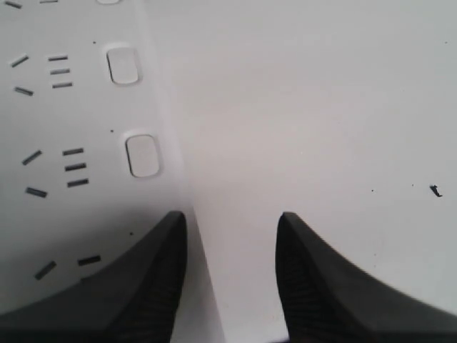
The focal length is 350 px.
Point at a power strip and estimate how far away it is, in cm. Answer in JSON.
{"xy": [63, 215], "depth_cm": 13.2}
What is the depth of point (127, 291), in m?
0.070
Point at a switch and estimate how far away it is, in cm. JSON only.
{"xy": [141, 155], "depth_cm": 14.5}
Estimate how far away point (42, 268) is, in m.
0.125
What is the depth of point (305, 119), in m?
0.201
